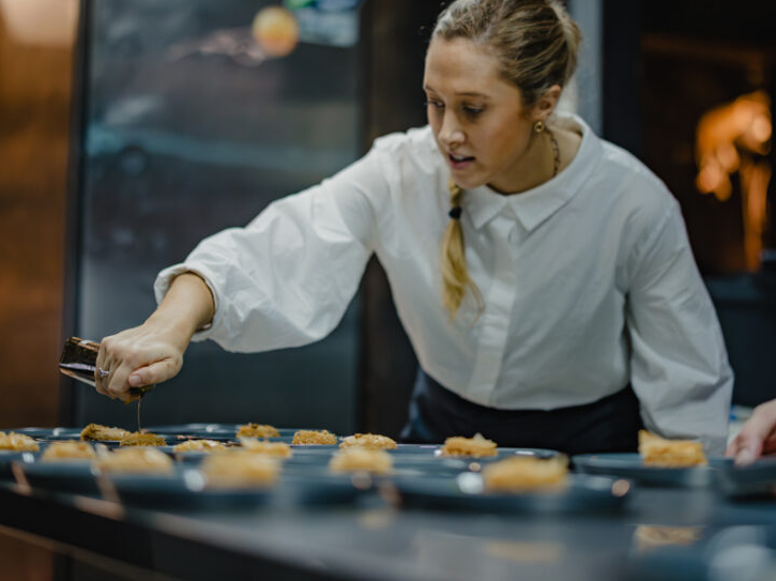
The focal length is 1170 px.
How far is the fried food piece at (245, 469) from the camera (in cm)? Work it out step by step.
Edges: (200, 468), (280, 468)
Real span ≈ 5.9 cm
Span in the image = 280 − 200 = 80 px
Depth = focal length × real span ÷ span in the image = 1170 × 5.9 ÷ 80 = 86.3 cm
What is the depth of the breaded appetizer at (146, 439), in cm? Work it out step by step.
Edges: (119, 441), (166, 441)
Real span ≈ 5.4 cm
Span in the image = 166 − 119 = 47 px
Depth = focal length × real span ÷ span in the image = 1170 × 5.4 ÷ 47 = 134.4 cm
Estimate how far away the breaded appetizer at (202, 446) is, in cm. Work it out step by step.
Edges: (172, 447), (225, 447)
Real span ≈ 5.7 cm
Span in the image = 225 − 172 = 53 px
Depth = focal length × real span ÷ span in the image = 1170 × 5.7 ÷ 53 = 125.8 cm
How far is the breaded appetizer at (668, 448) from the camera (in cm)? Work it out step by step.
Edges: (638, 446), (706, 460)
Real span ≈ 6.1 cm
Span in the image = √((706 − 638)² + (460 − 446)²) = 69 px
Depth = focal length × real span ÷ span in the image = 1170 × 6.1 ÷ 69 = 103.4 cm
